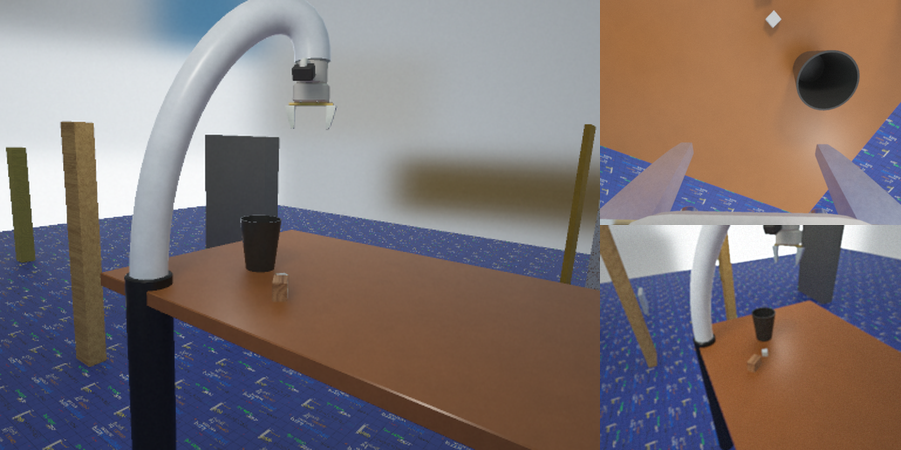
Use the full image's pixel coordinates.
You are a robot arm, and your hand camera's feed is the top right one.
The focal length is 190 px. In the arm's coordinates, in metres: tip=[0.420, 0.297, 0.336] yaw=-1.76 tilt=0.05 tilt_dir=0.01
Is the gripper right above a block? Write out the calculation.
Block: at (773, 19)
Going straight down, the gripper lands at: (756, 59)
Gap right in the image: about 0.029 m
Gap up in the image: about 0.072 m
Image right, in the arm's axes = (cos(yaw), sin(yaw)) = (cos(-1.76), sin(-1.76)) = (-0.188, -0.982)
Image up, in the arm's axes = (-sin(yaw), cos(yaw)) = (0.982, -0.188)
Move = gap right * image right + gap up * image up = 0.029 * (-0.188, -0.982) + 0.072 * (0.982, -0.188) = (0.065, -0.042) m
New position = tip + move = (0.420, 0.297) + (0.065, -0.042) = (0.485, 0.255) m
Distance to move = sqrt(0.065^2 + (-0.042)^2) = 0.077 m
Lined up (within 0.02 m)? 0.077 >= 0.02, so no
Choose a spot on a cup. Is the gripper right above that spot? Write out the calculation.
Cup: at (826, 78)
Going straight down, the gripper lands at: (756, 59)
Gap right in the image: about 0.133 m
Gap up in the image: about -0.031 m
Image right, in the arm's axes = (cos(yaw), sin(yaw)) = (cos(-1.76), sin(-1.76)) = (-0.188, -0.982)
Image up, in the arm's axes = (-sin(yaw), cos(yaw)) = (0.982, -0.188)
Move = gap right * image right + gap up * image up = 0.133 * (-0.188, -0.982) + (-0.031) * (0.982, -0.188) = (-0.055, -0.125) m
New position = tip + move = (0.420, 0.297) + (-0.055, -0.125) = (0.365, 0.172) m
Distance to move = sqrt((-0.055)^2 + (-0.125)^2) = 0.137 m
Lined up (within 0.02 m)? 0.137 >= 0.02, so no
